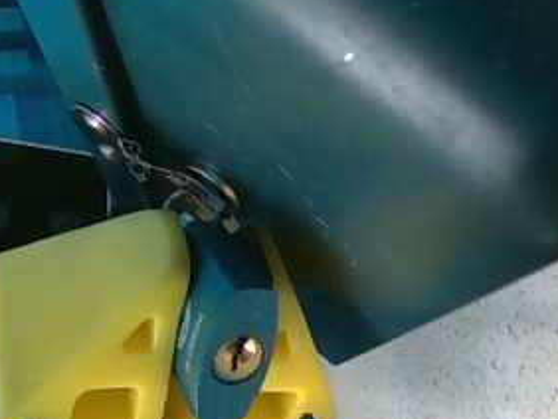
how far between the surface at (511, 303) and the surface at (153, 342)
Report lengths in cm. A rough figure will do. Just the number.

21

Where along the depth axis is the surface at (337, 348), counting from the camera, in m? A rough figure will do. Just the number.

0.15

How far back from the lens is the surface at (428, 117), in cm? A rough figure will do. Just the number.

6

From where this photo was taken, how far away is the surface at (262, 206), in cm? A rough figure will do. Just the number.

12

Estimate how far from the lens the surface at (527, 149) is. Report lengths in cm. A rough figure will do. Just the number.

6

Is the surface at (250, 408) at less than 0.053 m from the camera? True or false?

False

